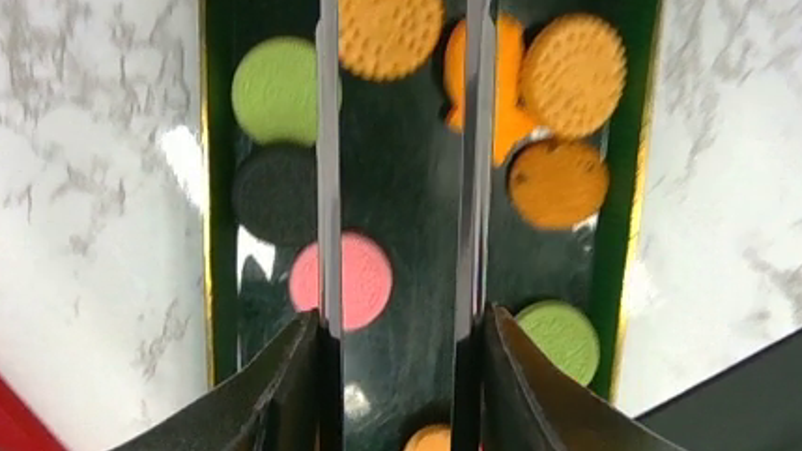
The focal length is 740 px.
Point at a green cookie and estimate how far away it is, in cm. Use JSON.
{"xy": [558, 328], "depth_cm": 33.3}
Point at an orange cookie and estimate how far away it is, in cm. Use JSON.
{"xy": [574, 66], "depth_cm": 29.6}
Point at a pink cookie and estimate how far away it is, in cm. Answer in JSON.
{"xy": [367, 281], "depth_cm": 32.3}
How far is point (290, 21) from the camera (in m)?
0.299
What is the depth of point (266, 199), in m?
0.298
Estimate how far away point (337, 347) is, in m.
0.141
